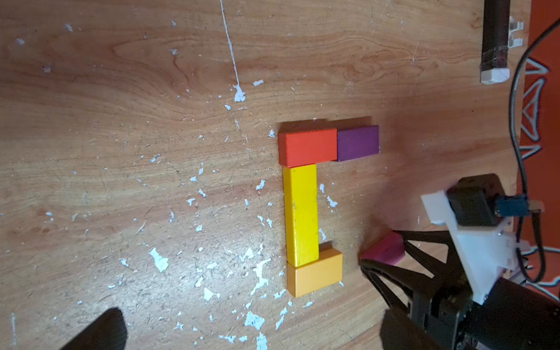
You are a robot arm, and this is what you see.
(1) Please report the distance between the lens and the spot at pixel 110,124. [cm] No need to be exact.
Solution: 17 cm.
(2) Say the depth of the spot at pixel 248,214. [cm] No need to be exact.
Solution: 23 cm.
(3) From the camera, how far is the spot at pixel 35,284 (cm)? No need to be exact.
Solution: 15 cm.
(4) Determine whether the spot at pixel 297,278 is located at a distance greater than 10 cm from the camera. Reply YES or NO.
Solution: YES.
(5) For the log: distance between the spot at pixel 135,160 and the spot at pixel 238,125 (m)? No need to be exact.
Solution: 0.09 m.
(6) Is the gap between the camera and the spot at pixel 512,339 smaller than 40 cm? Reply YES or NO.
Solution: YES.
